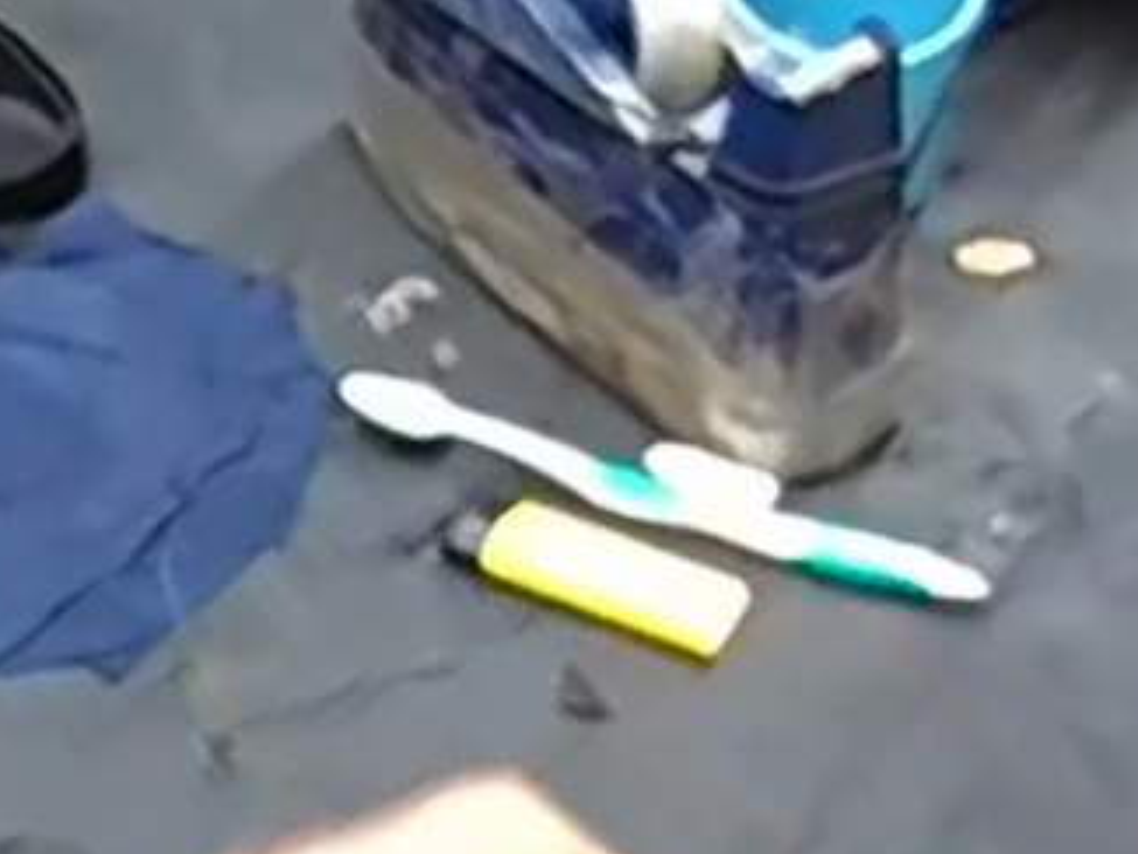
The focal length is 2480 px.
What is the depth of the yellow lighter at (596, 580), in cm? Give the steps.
Edges: (450, 522), (738, 631)
True size ~ 8.2 cm
Size in the image = sqrt((738 - 450)**2 + (631 - 522)**2) = 308 px
Depth = focal length * true size / size in the image = 2480 * 8.2 / 308 = 66.0 cm
